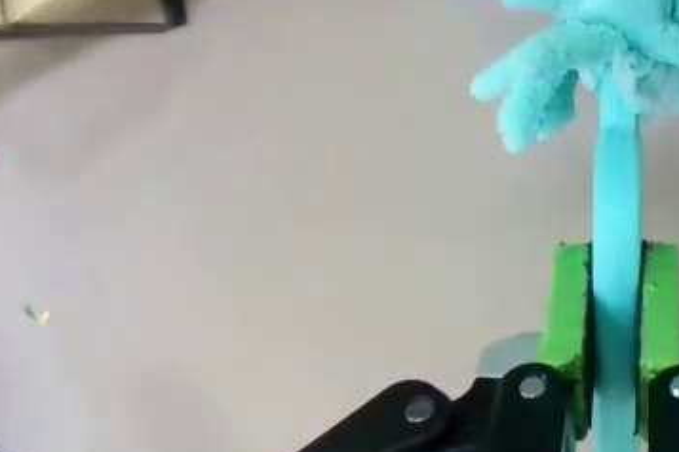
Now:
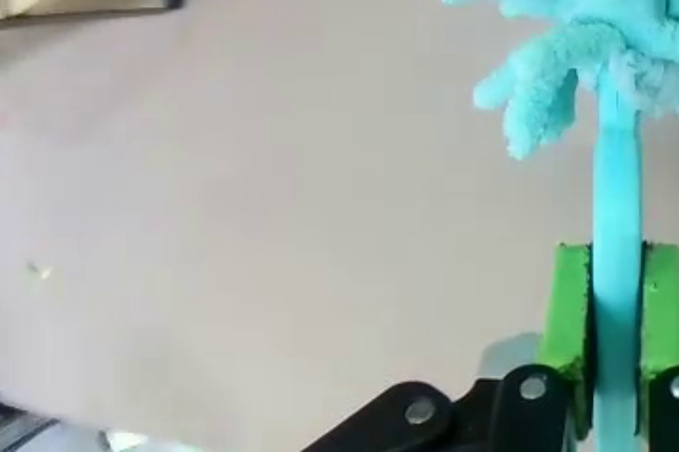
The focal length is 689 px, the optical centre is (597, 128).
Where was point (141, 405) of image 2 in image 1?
[151, 449]
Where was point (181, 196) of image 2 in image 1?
[188, 223]
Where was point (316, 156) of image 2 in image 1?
[334, 169]
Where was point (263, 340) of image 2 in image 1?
[281, 370]
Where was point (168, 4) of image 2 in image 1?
[171, 21]
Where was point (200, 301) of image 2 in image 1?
[212, 333]
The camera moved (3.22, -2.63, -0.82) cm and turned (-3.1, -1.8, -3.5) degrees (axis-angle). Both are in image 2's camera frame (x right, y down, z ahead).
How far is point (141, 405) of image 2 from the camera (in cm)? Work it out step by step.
In image 1: (151, 449)
Lens distortion: too large to triangulate
Estimated depth ~ 54.8 cm
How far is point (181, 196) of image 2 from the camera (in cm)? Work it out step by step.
In image 1: (188, 223)
Lens distortion: too large to triangulate
Estimated depth ~ 48.1 cm
